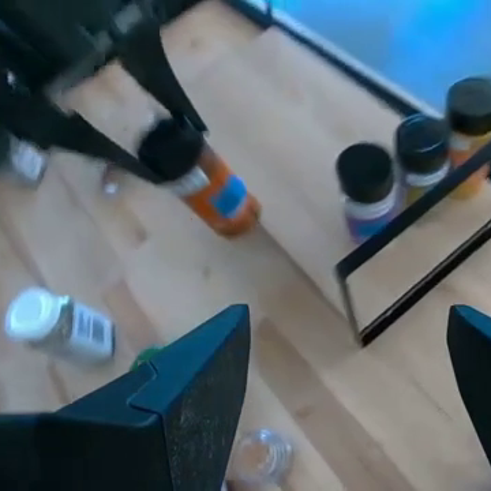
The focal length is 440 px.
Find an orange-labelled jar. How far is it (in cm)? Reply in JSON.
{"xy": [175, 152], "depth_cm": 29.3}
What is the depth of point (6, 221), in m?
0.590
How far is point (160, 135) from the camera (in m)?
0.300
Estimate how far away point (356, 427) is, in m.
0.396
